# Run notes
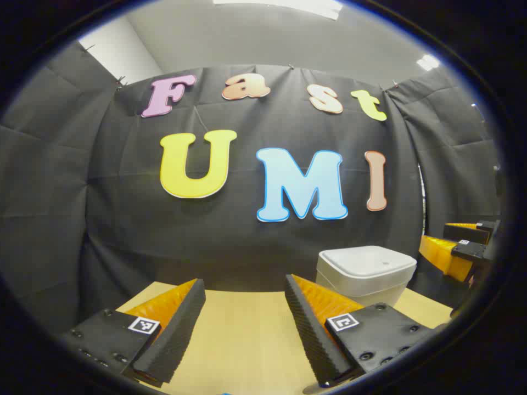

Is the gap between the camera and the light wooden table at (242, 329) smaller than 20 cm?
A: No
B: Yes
A
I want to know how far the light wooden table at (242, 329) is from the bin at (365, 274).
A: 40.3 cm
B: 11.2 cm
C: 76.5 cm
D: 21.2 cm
A
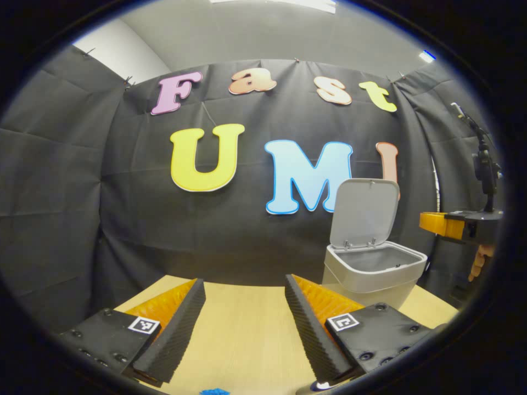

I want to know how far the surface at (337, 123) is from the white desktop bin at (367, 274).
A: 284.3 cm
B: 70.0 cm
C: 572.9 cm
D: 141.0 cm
B
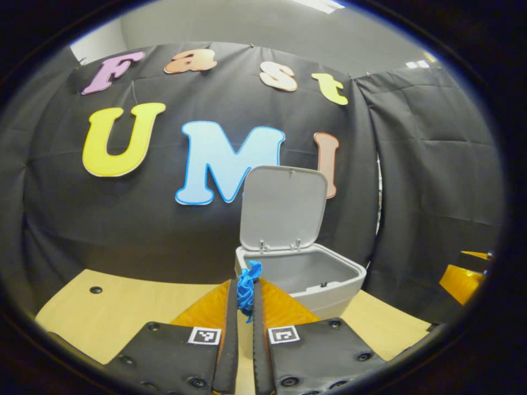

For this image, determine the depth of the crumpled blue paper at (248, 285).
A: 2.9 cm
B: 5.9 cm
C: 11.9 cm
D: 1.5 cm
C
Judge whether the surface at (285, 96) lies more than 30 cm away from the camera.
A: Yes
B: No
A
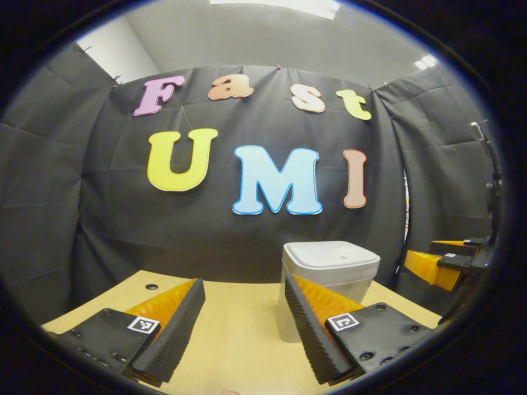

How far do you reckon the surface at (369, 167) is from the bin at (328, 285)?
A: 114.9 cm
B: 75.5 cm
B
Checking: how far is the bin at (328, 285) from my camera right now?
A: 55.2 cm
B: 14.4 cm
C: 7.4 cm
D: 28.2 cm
D
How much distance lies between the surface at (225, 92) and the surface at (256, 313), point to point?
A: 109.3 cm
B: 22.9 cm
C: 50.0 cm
A
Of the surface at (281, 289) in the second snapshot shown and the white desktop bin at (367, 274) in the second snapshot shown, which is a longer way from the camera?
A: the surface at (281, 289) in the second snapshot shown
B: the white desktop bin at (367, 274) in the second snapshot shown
A
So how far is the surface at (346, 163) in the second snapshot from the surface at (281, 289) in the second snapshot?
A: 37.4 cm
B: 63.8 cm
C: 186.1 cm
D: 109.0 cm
B
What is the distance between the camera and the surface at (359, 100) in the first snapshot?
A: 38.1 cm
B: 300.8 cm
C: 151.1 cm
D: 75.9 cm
D
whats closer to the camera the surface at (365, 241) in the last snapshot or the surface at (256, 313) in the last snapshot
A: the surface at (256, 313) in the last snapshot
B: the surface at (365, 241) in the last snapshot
A
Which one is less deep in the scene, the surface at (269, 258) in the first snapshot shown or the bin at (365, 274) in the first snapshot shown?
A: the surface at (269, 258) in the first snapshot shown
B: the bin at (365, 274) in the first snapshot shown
B
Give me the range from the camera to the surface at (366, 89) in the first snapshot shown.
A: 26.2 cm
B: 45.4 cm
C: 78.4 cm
C
